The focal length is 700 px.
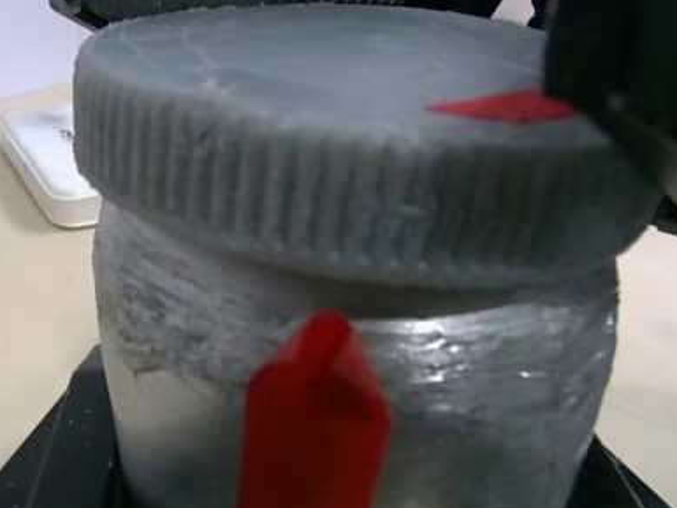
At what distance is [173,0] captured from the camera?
0.250ft

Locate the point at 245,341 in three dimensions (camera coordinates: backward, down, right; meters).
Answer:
(-0.055, 0.007, -0.007)

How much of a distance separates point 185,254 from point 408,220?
0.058ft

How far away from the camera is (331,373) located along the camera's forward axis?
54mm

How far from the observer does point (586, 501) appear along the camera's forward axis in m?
0.06

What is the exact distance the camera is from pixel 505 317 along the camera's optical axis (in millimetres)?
56

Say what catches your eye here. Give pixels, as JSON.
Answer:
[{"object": "jar", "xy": [356, 468]}]

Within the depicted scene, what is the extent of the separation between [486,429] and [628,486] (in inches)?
0.81

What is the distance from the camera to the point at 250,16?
2.54 inches

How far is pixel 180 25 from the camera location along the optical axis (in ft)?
0.21

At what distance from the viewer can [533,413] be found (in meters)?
0.06

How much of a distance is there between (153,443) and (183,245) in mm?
17

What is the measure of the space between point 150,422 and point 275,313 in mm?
14

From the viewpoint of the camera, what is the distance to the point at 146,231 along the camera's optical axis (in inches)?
2.19

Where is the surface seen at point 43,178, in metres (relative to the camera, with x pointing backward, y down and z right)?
(-0.469, -0.054, -0.206)
